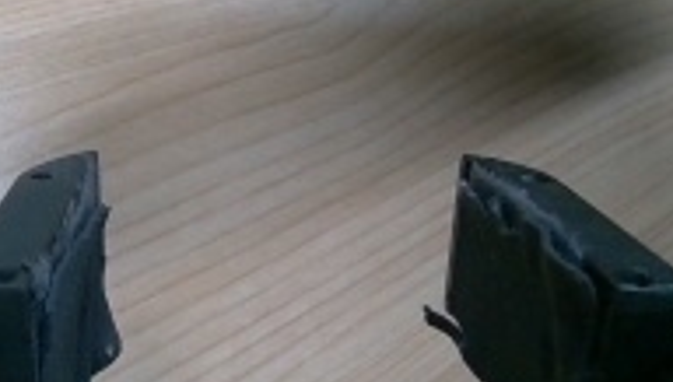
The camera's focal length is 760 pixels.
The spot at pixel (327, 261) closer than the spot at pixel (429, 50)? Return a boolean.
True
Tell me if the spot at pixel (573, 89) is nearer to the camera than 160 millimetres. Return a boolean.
False
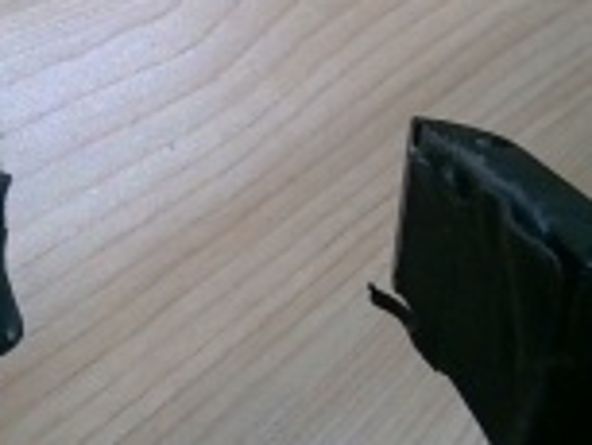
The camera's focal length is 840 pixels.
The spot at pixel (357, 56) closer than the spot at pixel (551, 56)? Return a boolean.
True
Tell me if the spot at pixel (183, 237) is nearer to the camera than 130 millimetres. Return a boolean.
False
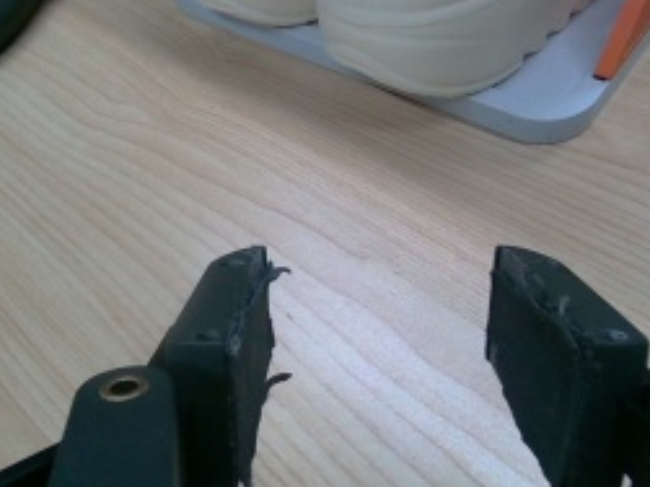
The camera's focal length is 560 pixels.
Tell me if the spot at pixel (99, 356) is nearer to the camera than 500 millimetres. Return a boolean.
True
